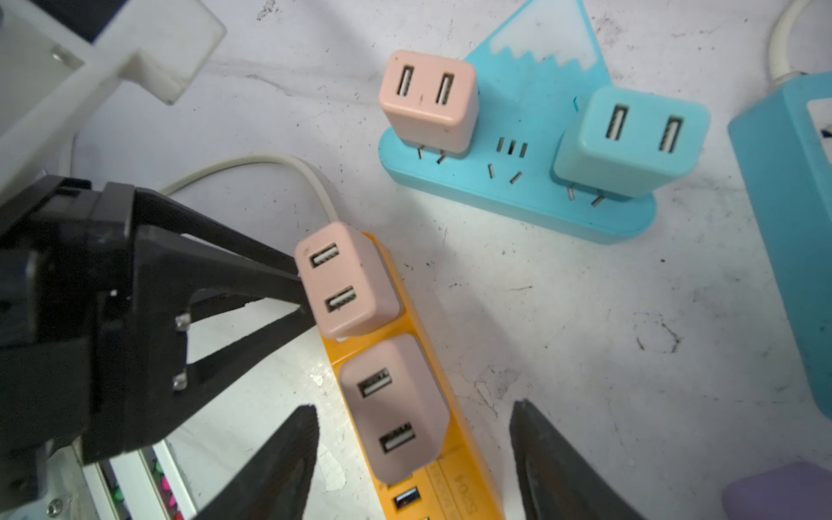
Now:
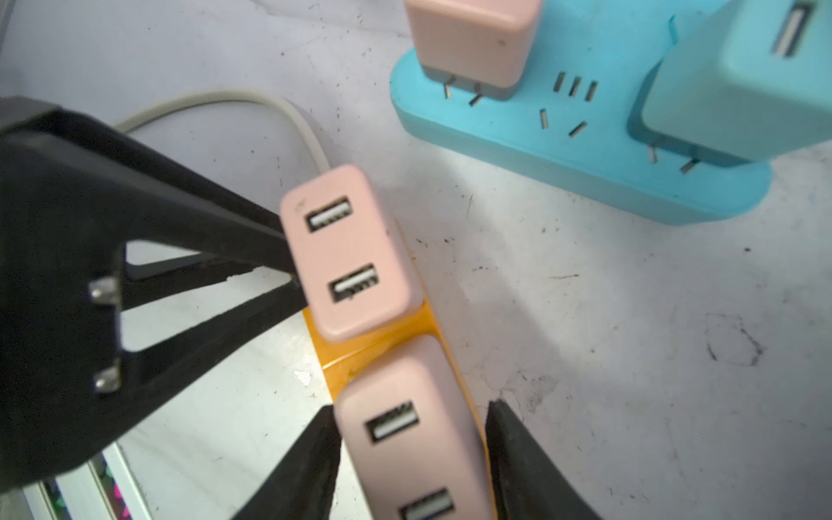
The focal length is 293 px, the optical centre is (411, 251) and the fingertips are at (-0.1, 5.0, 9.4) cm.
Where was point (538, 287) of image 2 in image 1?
[501, 297]
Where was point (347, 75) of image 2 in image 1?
[347, 139]
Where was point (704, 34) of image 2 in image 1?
[576, 121]
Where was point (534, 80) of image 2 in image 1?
[481, 144]
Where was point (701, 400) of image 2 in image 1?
[634, 382]
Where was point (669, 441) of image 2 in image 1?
[610, 417]
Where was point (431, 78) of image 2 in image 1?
[408, 145]
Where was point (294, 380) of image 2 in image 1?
[310, 381]
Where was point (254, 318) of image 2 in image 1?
[276, 335]
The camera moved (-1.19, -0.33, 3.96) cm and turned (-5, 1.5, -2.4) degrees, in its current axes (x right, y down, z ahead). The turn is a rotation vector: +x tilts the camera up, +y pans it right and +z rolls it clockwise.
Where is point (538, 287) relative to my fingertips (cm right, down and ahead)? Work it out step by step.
In image 1: (501, 297)
Lens distortion: small
With the camera's turn undone = (501, 297) rotated by (5, -1.5, 2.4) degrees = (490, 274)
Disparity in x = 490 - 538 = -48 px
Pixels from centre = 490 - 411 = 79 px
Depth = (focal length · move right - pixels from centre · move ahead) / disparity = (293 · (-1.19) - 79 · 3.96) / (-48) = (-348.67 - 312.84) / (-48) = -661.51 / (-48) = 13.8 cm
Right of the camera = (x - centre x) · depth / focal length = (538 - 411) · 13.8 / 293 = 6.0 cm
Down from the camera = (y - centre y) · depth / focal length = (287 - 251) · 13.8 / 293 = 1.7 cm
From the fingertips = (right, down, depth) - fingertips = (6.0, 1.7, 13.8) - (-0.1, 5.0, 9.4) = (6.1, -3.3, 4.4) cm
Between the fingers? no
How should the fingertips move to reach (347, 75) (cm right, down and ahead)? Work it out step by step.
In image 1: (347, 139)
Lens distortion: small
With the camera's turn undone = (347, 139) rotated by (5, -1.5, 2.4) degrees = (342, 105)
Disparity in y = 105 - 75 = 30 px
Pixels from centre = 105 - 251 = -146 px
Depth = (focal length · move down - pixels from centre · move ahead) / disparity = (293 · (-0.33) - (-146) · 3.96) / 30 = (-96.69 - (-578.16)) / 30 = 481.47 / 30 = 16.0 cm
Right of the camera ≈ -3.5 cm
Down from the camera ≈ -9.0 cm
From the fingertips = (right, down, depth) - fingertips = (-3.5, -9.0, 16.0) - (-0.1, 5.0, 9.4) = (-3.4, -14.0, 6.6) cm
Between the fingers? no
